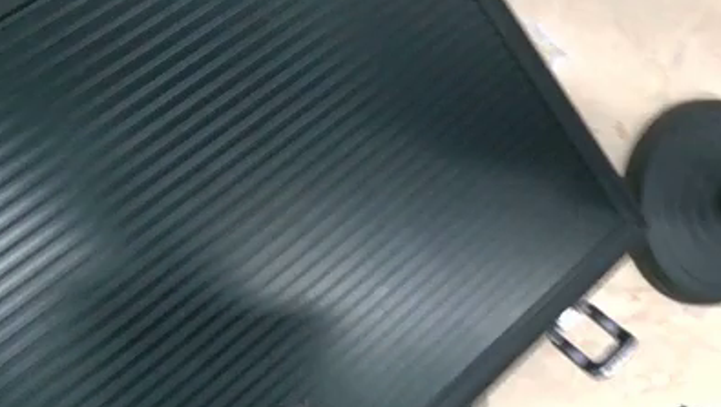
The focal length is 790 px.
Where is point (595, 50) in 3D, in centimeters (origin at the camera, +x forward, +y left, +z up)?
(38.4, -11.7, 7.6)

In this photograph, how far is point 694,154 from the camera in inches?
14.92

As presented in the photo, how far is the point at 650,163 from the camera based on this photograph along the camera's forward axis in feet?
1.233

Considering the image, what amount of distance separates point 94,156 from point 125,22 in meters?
0.042

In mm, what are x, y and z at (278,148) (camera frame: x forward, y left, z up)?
(279, 26, 18)

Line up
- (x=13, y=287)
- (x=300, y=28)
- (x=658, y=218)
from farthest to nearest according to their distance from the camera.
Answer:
(x=658, y=218)
(x=300, y=28)
(x=13, y=287)

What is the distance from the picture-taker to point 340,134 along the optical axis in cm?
28.3

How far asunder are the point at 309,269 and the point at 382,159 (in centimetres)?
4.6

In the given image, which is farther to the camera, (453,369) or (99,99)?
(453,369)

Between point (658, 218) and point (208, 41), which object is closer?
point (208, 41)

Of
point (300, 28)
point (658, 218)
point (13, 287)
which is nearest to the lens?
point (13, 287)

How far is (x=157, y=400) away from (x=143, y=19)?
11.9 centimetres

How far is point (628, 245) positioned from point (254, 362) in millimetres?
155

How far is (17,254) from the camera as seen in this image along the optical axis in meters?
0.257

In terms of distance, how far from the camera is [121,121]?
26.5cm

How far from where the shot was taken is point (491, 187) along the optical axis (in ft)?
0.973

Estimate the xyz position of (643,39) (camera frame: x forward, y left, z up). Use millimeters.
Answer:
(392, -144, 85)

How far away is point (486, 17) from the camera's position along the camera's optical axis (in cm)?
29.8

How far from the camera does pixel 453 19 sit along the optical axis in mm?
294

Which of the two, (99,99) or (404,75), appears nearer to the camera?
(99,99)

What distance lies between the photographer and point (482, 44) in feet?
0.973

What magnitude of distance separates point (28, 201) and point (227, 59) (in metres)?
0.073

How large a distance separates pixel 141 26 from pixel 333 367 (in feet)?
0.409
